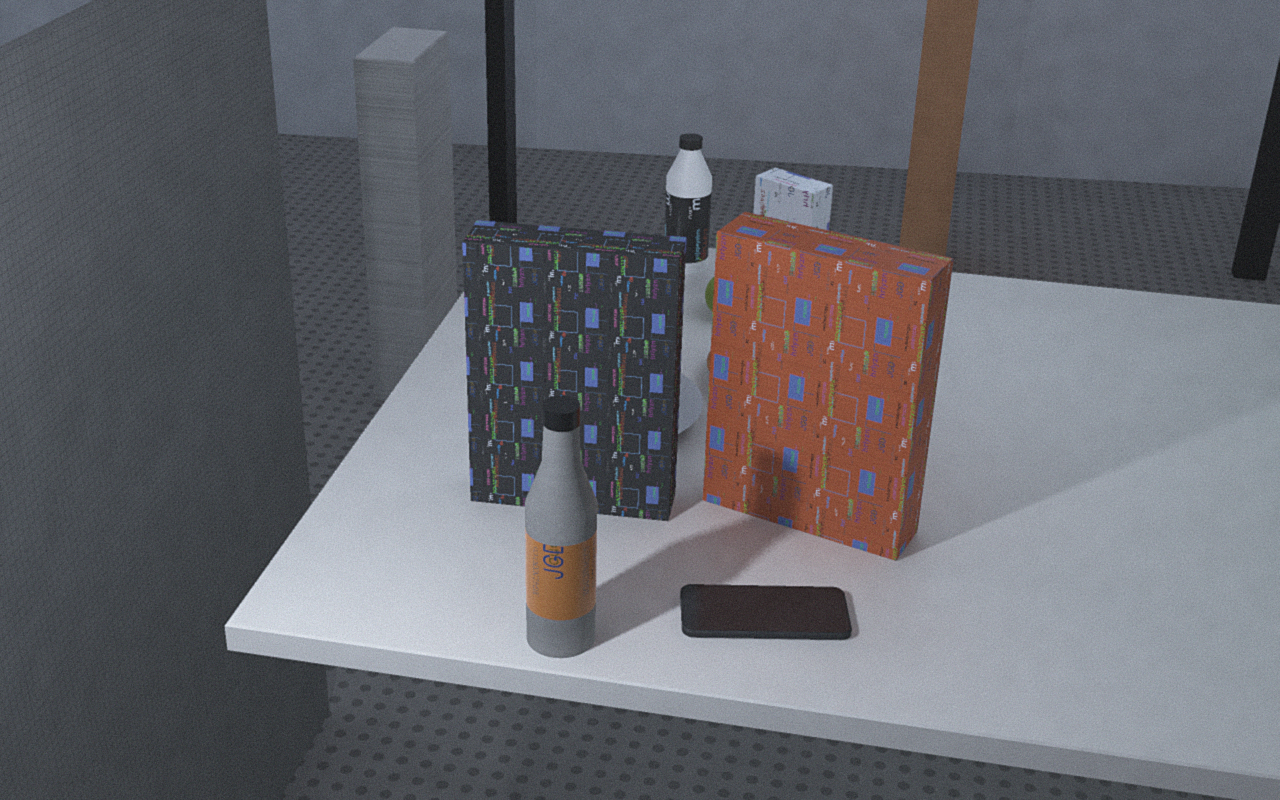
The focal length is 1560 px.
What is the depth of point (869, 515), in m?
1.465
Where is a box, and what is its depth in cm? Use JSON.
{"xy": [823, 380], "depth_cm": 142.9}
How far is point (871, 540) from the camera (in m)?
1.476
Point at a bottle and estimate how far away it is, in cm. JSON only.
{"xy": [561, 540], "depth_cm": 127.3}
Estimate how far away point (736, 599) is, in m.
1.398
